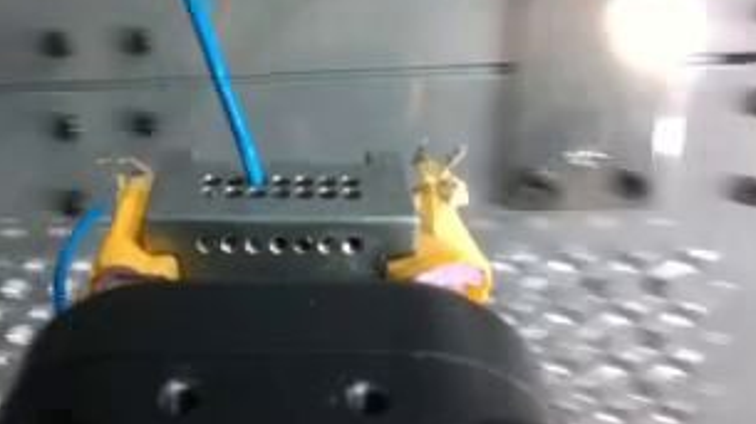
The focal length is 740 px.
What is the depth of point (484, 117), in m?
0.277
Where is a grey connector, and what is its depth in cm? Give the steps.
Pixel: (301, 226)
Opposite edges: (149, 223), (414, 213)
Apparent span = sqrt((414 - 149)^2 + (223 - 213)^2) = 265 px
Actual span: about 4.2 cm
Depth = focal length * actual span / apparent span = 740 * 4.2 / 265 = 11.7 cm
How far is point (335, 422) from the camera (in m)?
0.071
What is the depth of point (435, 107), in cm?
27.9
